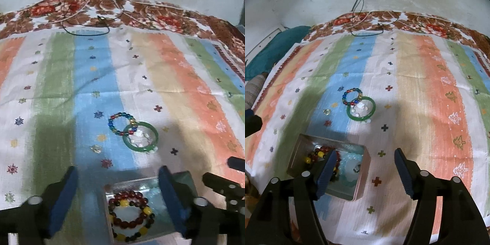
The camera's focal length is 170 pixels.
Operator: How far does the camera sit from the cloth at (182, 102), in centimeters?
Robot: 42.5cm.
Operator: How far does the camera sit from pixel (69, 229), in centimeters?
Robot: 21.3cm.
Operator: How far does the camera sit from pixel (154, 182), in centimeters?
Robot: 25.5cm.
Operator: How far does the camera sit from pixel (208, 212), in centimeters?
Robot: 6.6cm.
